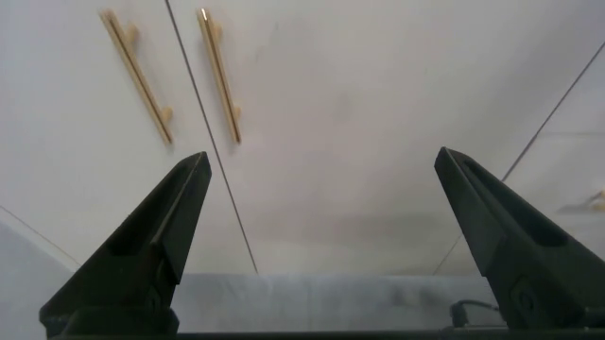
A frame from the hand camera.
Farther one, the surface at 205,75 or the surface at 233,318? The surface at 233,318 is more distant.
Looking at this photo, what's the depth of the surface at 143,134? Maybe 392 mm.
What is the direct line distance between the surface at 443,59 and the surface at 234,23? Somewhere around 203 mm.
i need the depth for the surface at 443,59 I'd estimate 301 mm.
Does the surface at 316,213 lie farther from the camera than the surface at 234,23? Yes
How far back from the lens is the surface at 423,300? Looks like 834 mm.
